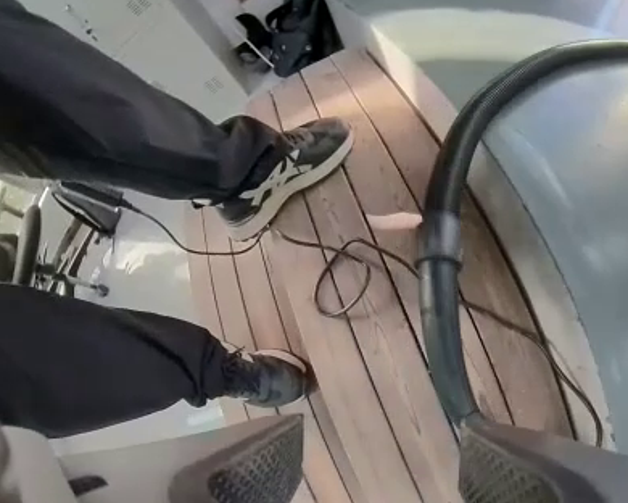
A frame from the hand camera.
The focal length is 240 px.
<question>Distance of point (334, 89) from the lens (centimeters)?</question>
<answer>Estimated at 55.1 cm.</answer>
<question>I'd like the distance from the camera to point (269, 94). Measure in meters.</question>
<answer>It's about 0.668 m away.</answer>
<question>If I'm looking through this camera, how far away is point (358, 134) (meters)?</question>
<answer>Point (358, 134) sits about 0.471 m away.</answer>
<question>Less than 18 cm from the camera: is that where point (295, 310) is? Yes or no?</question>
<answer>No</answer>
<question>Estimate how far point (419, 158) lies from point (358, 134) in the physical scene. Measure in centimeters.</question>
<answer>13.9 cm</answer>
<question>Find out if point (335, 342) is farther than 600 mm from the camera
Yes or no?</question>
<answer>No</answer>
